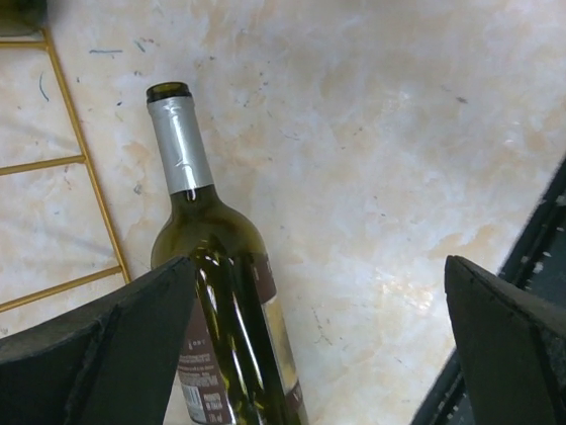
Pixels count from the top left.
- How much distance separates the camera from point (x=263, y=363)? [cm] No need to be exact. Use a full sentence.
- The estimated depth of point (x=263, y=363) from the camera is 27 centimetres.
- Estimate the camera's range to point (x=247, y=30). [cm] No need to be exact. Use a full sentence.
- Along the camera's viewing axis, point (x=247, y=30) is 32 centimetres out.
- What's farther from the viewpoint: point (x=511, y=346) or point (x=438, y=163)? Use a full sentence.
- Depth comparison of point (x=511, y=346) and point (x=438, y=163): the farther is point (x=438, y=163).
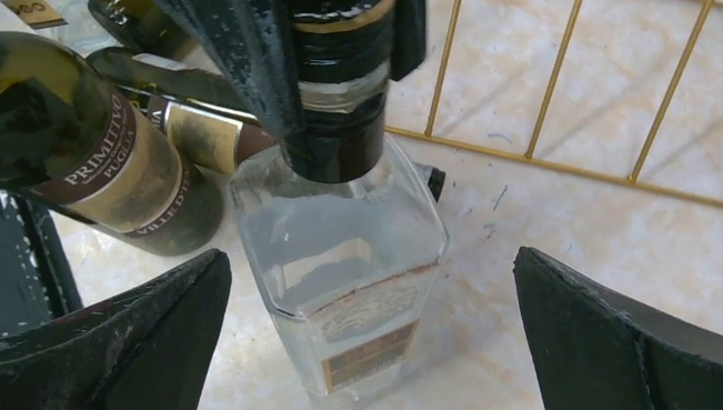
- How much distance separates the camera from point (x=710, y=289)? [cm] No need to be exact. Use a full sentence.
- The estimated depth of point (x=710, y=289) from the camera is 35 centimetres.
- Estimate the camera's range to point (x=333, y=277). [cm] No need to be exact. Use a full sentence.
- Along the camera's viewing axis, point (x=333, y=277) is 15 centimetres out.
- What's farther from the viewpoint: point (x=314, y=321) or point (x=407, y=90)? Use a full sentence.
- Depth comparison of point (x=314, y=321) and point (x=407, y=90): the farther is point (x=407, y=90).
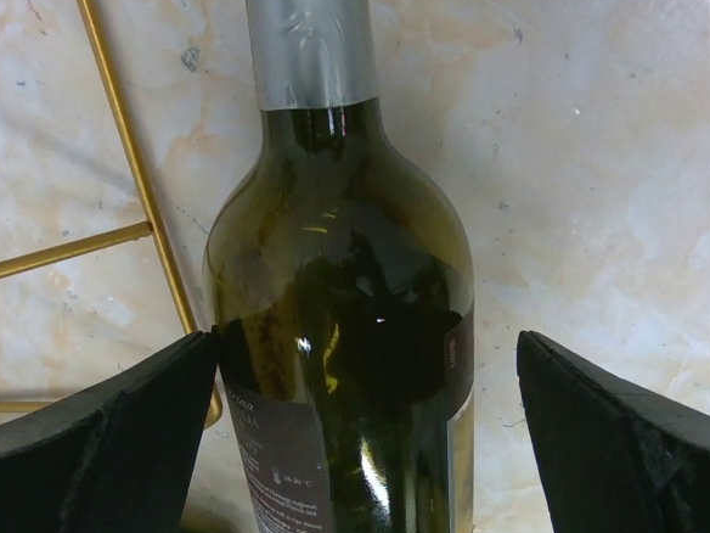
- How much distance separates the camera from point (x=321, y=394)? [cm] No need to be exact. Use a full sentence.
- The estimated depth of point (x=321, y=394) from the camera is 12 centimetres.
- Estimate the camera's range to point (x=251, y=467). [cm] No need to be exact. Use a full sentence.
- Along the camera's viewing axis, point (x=251, y=467) is 15 centimetres out.
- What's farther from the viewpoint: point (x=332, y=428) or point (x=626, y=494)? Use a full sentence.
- Depth comparison of point (x=332, y=428) and point (x=626, y=494): the farther is point (x=332, y=428).
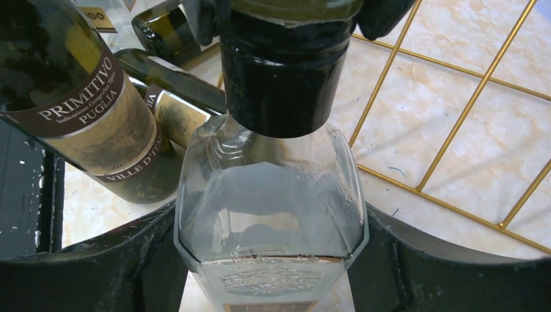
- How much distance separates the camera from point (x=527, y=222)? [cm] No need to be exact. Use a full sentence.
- The estimated depth of point (x=527, y=222) from the camera is 29 centimetres.
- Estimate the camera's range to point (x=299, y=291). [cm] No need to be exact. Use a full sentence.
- Along the camera's viewing axis, point (x=299, y=291) is 11 centimetres out.
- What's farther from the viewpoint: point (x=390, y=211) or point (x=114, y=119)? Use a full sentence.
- Depth comparison of point (x=390, y=211) and point (x=114, y=119): the farther is point (x=390, y=211).
